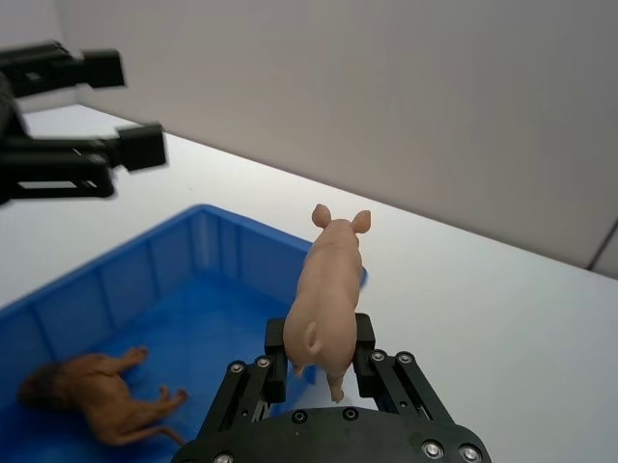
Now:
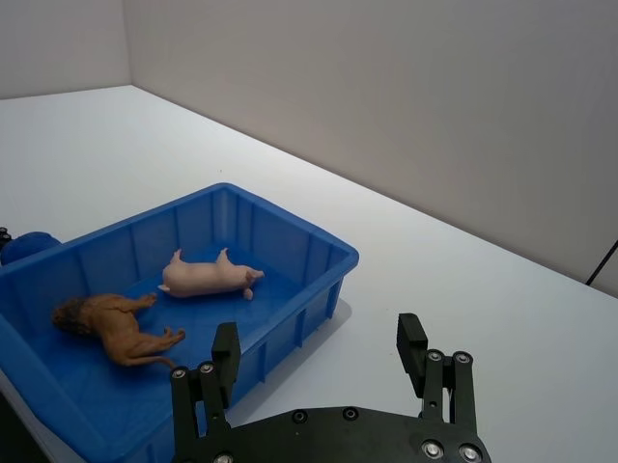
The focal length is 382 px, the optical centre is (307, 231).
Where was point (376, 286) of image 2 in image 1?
[381, 301]
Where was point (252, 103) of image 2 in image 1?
[216, 115]
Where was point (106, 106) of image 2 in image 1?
[53, 131]
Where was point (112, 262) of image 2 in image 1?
[80, 315]
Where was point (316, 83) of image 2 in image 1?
[284, 87]
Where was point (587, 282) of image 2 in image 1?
[588, 266]
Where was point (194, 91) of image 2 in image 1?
[150, 107]
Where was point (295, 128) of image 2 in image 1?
[266, 137]
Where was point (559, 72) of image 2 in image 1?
[542, 55]
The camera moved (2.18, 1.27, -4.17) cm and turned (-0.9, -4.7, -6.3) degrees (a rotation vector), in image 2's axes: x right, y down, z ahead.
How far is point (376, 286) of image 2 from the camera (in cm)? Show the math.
Same point in image 1: (381, 301)
Lens distortion: small
With the camera's turn undone = (381, 301) rotated by (0.9, 4.7, 6.3) degrees = (406, 306)
Disparity in x = 406 − 376 = 30 px
Pixels from centre = 406 − 307 = 99 px
Depth = (focal length × move right − pixels from centre × move ahead) / disparity = (382 × 2.18 − 99 × (-4.17)) / 30 = (832.76 − (-412.83)) / 30 = 1245.59 / 30 = 41.5 cm
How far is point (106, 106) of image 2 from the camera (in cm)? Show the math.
Same point in image 1: (53, 131)
Lens distortion: small
With the camera's turn undone = (53, 131) rotated by (0.9, 4.7, 6.3) degrees = (107, 105)
Disparity in x = 107 − 106 = 1 px, too small to triangulate
Depth by eye ≈ 75.5 cm
